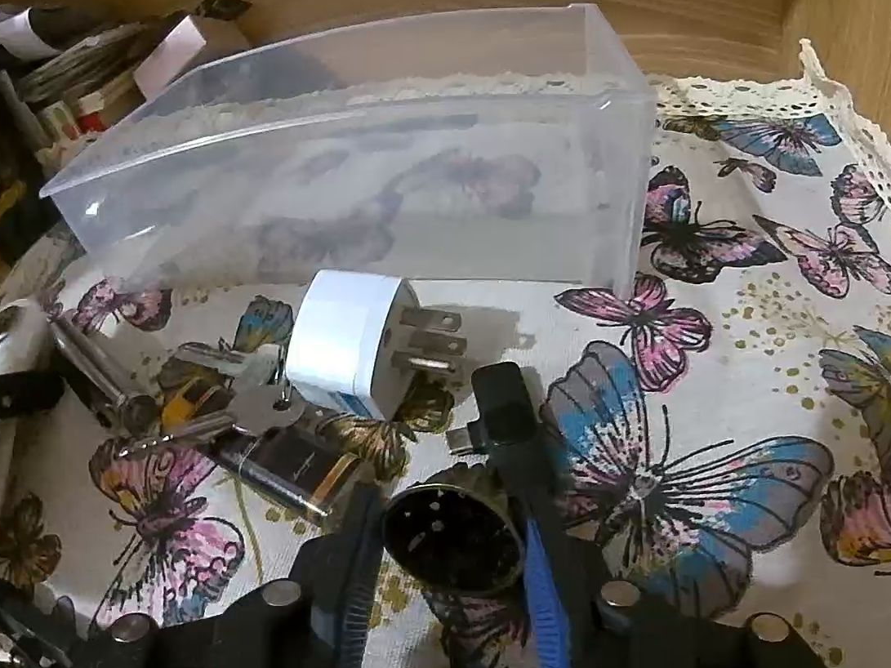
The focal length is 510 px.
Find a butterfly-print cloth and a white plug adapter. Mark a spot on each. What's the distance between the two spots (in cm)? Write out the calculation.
Butterfly-print cloth: pixel (786, 422), depth ≈ 12.3 cm
White plug adapter: pixel (360, 341), depth ≈ 13.3 cm
Gap in the image plane ≈ 12.5 cm
Depth gap = 13.3 − 12.3 = 1.0 cm
Distance = √(gap in the image plane² + depth gap²) = √(12.5² + 1.0²) = 12.5 cm
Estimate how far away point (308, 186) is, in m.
0.159
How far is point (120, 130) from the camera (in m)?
0.208
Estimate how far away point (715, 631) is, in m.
0.064
